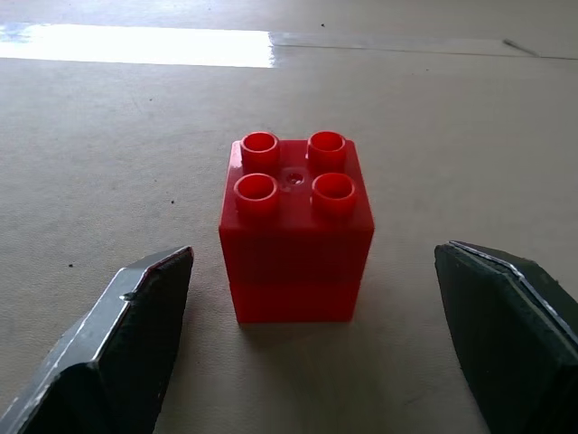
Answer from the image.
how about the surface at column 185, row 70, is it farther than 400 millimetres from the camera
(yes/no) no
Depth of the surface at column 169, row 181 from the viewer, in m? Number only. 0.138
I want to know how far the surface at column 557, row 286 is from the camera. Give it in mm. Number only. 65
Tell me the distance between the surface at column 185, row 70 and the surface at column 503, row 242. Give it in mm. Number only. 180
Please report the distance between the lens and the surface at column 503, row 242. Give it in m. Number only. 0.117
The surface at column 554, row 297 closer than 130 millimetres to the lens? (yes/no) yes
